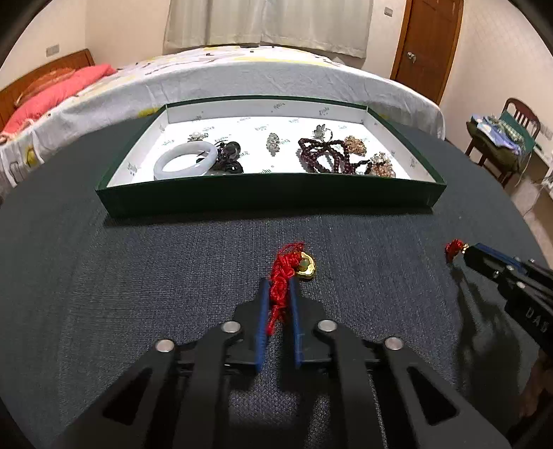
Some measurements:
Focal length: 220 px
From the lens, the spot at pixel (224, 156) is about 20 centimeters away.
The estimated distance from the spot at pixel (397, 218) to the spot at pixel (448, 212) is 10 centimeters.
In this image, the depth of the spot at pixel (259, 319) is roughly 9 centimeters.
